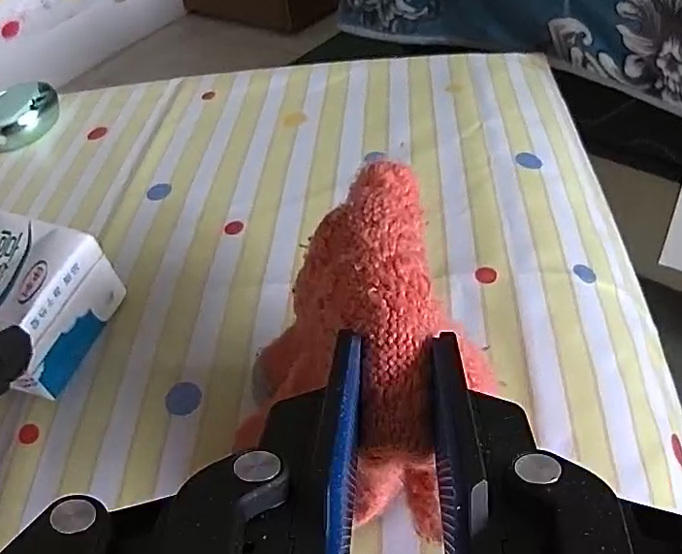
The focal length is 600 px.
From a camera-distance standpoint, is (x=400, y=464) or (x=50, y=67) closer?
(x=400, y=464)

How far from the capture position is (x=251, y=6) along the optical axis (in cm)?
139.3

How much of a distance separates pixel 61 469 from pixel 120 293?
8.7 cm

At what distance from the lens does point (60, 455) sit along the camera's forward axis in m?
0.212

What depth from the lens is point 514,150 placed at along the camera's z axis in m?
0.307

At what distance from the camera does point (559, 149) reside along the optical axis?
12.57 inches

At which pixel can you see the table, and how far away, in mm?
(289, 127), 344 mm

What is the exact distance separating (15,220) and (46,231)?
0.023 meters

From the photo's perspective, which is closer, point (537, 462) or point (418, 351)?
point (537, 462)

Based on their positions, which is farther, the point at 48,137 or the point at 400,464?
the point at 48,137

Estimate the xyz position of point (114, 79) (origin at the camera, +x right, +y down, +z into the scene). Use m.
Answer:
(-0.576, -0.478, 1.369)

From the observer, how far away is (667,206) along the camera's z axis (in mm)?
482

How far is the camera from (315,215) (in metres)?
0.288

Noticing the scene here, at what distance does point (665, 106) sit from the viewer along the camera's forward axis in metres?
0.420

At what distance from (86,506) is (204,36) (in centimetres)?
156.7

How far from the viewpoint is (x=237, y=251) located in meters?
0.278

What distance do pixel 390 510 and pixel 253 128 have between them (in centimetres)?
24.2

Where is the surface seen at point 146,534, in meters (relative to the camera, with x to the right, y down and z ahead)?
(-0.026, 0.035, 0.073)
